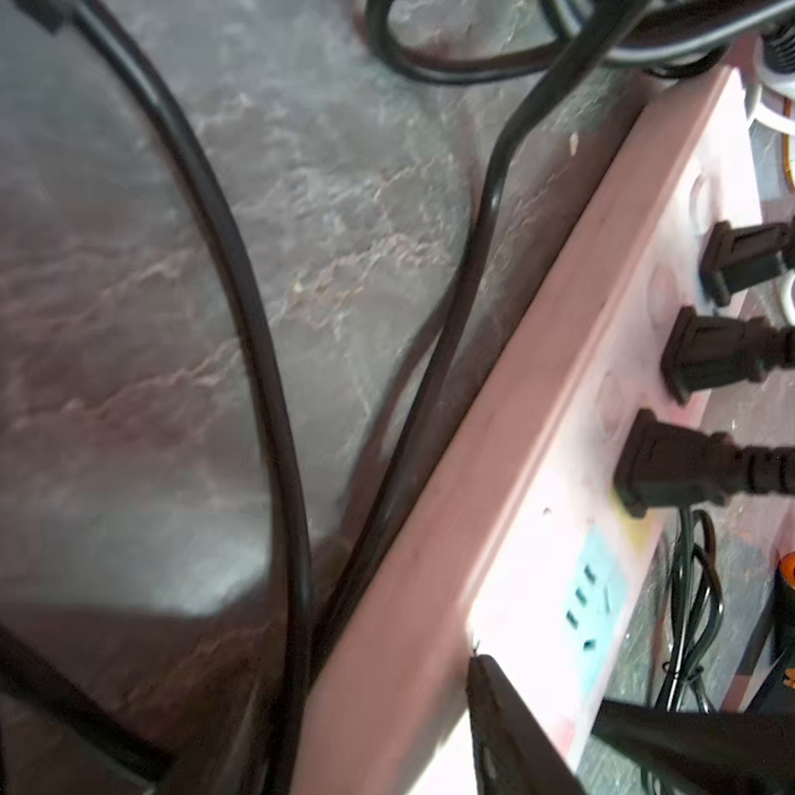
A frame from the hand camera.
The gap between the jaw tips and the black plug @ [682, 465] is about 9.8 centimetres.
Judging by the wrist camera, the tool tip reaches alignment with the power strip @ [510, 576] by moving up.
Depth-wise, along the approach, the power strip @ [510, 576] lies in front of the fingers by 1.6 centimetres.
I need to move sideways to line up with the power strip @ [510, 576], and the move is 3.1 centimetres right.
